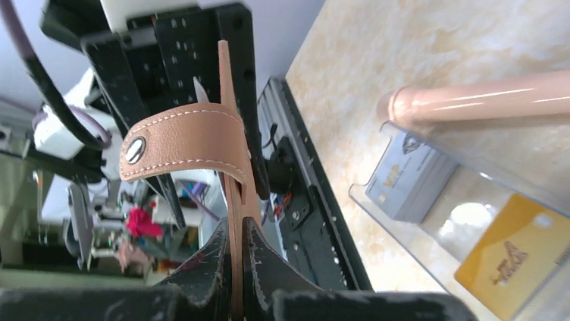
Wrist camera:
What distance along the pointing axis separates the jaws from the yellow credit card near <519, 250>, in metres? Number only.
0.028
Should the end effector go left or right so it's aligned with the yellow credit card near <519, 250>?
right
